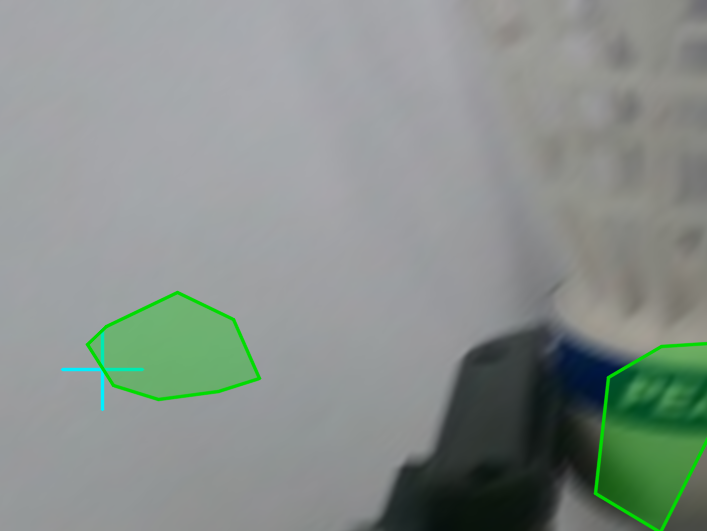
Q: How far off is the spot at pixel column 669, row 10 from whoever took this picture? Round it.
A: 5 centimetres
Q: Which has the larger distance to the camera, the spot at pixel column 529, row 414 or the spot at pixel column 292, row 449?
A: the spot at pixel column 292, row 449
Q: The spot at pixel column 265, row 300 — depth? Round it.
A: 13 centimetres
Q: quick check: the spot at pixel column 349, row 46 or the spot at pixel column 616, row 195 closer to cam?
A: the spot at pixel column 616, row 195
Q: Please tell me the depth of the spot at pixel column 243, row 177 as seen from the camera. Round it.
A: 13 centimetres
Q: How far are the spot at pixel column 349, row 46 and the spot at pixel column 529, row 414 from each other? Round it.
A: 6 centimetres
